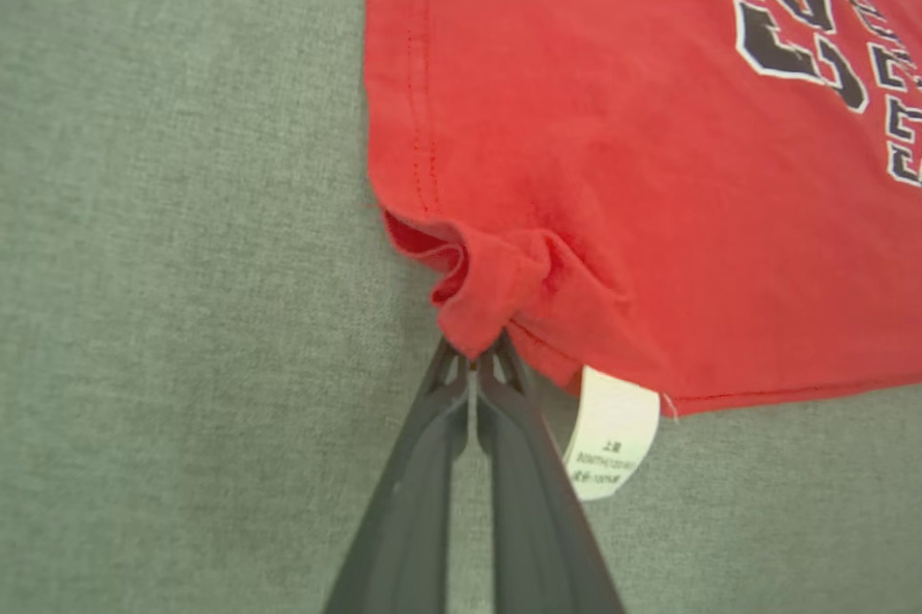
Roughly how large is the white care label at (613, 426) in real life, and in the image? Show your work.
Actual size ≈ 2.9 cm
Edges: (598, 499), (624, 381)
Apparent size = sqrt((624 - 598)^2 + (499 - 381)^2) = 121 px
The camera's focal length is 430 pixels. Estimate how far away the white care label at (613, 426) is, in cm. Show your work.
Depth = focal length * actual size / apparent size = 430 * 2.9 / 121 = 10.3 cm
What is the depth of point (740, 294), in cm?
13.7
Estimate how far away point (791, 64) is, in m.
0.168
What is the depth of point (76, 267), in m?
0.090
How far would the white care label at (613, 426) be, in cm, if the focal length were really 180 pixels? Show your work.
Depth = focal length * actual size / apparent size = 180 * 2.9 / 121 = 4.3 cm
